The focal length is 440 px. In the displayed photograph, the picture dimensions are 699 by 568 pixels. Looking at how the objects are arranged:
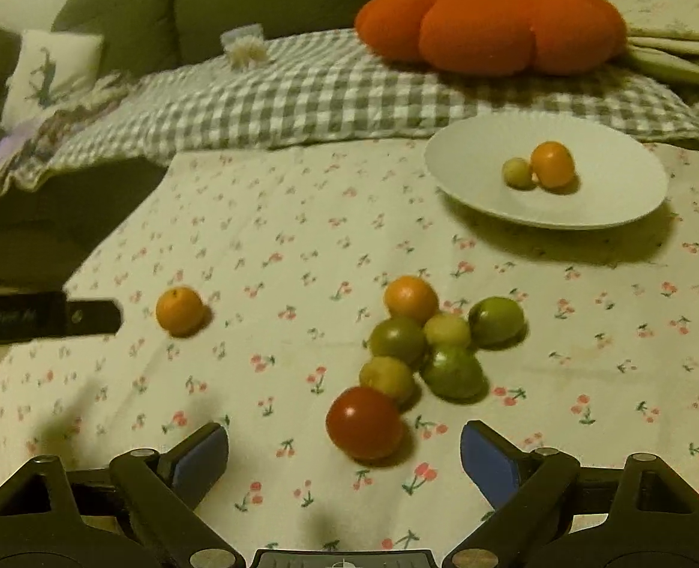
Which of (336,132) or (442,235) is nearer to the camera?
(442,235)

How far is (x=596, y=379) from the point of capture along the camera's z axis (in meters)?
0.215

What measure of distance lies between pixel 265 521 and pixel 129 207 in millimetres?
623

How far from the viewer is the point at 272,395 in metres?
0.253

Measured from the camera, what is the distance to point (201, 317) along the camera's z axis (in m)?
0.309

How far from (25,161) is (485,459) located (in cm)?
98.1

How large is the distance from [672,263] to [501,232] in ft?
0.453

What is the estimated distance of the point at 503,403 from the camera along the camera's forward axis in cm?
21.9

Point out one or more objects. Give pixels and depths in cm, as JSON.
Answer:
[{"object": "yellow-green fruit", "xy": [518, 172], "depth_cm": 35.8}, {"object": "small orange", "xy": [410, 297], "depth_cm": 25.4}, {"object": "white plate", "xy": [614, 194], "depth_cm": 32.2}, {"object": "red tomato", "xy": [363, 422], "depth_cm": 19.7}]

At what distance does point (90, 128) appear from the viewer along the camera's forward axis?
2.417 ft

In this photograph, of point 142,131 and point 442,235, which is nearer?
point 442,235

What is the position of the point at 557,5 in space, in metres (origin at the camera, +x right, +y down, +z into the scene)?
(0.231, -0.318, 0.394)

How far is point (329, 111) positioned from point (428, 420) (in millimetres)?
396

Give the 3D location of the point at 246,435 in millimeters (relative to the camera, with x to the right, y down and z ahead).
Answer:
(-57, 83, 233)

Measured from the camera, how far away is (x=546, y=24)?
0.394m

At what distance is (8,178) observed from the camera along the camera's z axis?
718 millimetres

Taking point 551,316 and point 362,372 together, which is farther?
point 551,316

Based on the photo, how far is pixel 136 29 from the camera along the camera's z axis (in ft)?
3.293
